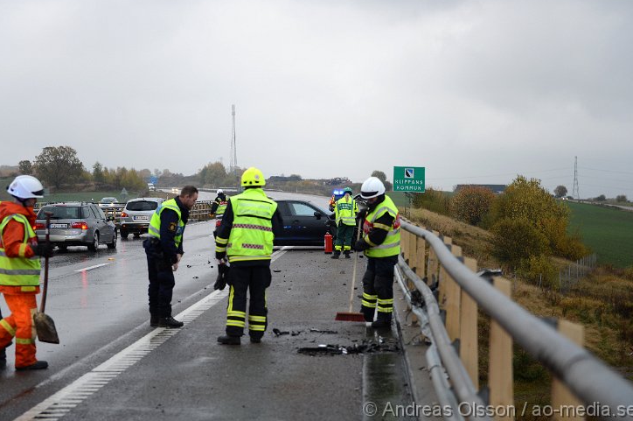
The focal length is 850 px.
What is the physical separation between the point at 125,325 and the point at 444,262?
6.33 metres

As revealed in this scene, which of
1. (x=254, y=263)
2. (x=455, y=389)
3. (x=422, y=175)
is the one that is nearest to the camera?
(x=455, y=389)

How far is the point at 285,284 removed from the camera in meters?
16.0

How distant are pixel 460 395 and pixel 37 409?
3.71 metres

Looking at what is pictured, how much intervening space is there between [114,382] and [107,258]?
17.1 m

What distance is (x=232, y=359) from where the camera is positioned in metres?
8.41

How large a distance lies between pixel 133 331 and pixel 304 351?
2631 mm

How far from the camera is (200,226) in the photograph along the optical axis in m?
47.3

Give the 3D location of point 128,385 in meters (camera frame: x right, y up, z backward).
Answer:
(-1.58, -1.48, -7.15)

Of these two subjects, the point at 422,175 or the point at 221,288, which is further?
the point at 422,175

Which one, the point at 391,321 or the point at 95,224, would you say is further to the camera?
the point at 95,224

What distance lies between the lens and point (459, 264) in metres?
4.94

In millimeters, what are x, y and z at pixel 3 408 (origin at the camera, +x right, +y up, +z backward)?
(-2378, -1503, -6434)

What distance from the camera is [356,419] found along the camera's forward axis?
6.05 m

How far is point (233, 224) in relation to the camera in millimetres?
9434

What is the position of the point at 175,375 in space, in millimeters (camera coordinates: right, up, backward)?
(-1266, -1474, -7607)

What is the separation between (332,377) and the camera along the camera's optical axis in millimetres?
7537

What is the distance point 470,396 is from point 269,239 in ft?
19.4

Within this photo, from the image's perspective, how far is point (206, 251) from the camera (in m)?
26.1

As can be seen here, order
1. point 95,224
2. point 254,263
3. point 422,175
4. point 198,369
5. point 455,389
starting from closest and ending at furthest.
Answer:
point 455,389, point 198,369, point 254,263, point 95,224, point 422,175

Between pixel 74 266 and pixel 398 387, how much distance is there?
15518 millimetres

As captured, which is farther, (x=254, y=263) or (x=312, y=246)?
(x=312, y=246)

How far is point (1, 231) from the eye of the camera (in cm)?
779
